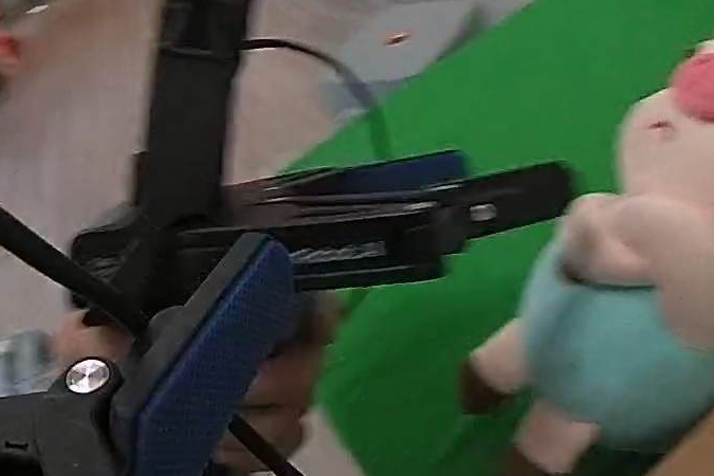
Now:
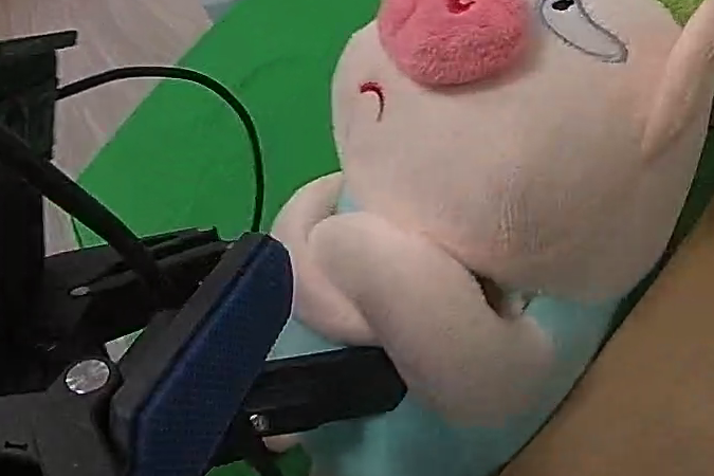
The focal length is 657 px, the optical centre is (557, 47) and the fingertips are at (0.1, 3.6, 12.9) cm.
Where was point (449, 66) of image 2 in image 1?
out of view
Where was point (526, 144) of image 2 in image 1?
out of view
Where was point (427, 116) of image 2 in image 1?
[703, 137]
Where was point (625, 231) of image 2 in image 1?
out of view
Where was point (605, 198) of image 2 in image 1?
out of view
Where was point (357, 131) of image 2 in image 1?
[645, 151]
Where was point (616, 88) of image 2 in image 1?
out of view
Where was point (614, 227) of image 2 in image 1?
out of view
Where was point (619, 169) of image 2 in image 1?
out of view
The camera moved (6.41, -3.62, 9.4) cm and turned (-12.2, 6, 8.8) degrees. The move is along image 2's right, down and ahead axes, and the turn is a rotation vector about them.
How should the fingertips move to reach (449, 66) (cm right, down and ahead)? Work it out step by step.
Same point in image 1: out of view, so can't triangulate
Estimated depth ~ 16.1 cm
Right of the camera = (x - centre x) * depth / focal length = (449 - 557) * 16.1 / 657 = -2.6 cm
Down from the camera = (y - centre y) * depth / focal length = (66 - 47) * 16.1 / 657 = 0.5 cm
Offset = (right, down, depth) - fingertips = (-2.6, 0.5, 16.1) - (0.1, 3.6, 12.9) = (-2.7, -3.1, 3.2) cm
Between the fingers? no
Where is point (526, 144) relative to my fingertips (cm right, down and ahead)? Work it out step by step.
Same point in image 1: out of view, so can't triangulate
Estimated depth ~ 15.7 cm
Right of the camera = (x - centre x) * depth / focal length = (526 - 557) * 15.7 / 657 = -0.7 cm
Down from the camera = (y - centre y) * depth / focal length = (144 - 47) * 15.7 / 657 = 2.3 cm
Offset = (right, down, depth) - fingertips = (-0.7, 2.3, 15.7) - (0.1, 3.6, 12.9) = (-0.8, -1.3, 2.8) cm
Between the fingers? no
